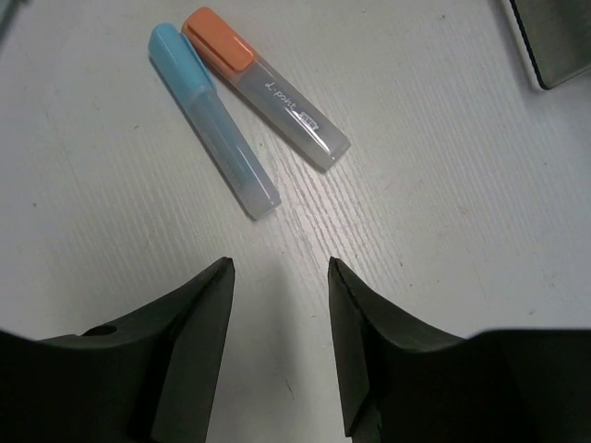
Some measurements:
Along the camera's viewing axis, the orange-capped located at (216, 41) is 7.8 inches out.
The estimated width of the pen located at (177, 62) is 0.8 inches.
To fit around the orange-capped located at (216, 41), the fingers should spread 0.9 inches.
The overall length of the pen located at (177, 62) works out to 4.6 inches.
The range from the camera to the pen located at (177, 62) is 7.6 inches.
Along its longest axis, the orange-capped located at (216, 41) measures 1.7 inches.
